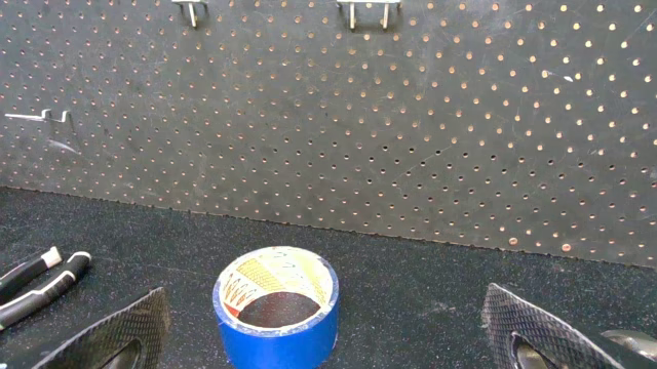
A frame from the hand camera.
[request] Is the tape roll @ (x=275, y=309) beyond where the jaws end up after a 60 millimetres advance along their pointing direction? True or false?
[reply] True.
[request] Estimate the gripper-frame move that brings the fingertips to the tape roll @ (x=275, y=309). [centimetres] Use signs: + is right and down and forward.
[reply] [-4.7, 15.8, 13.4]
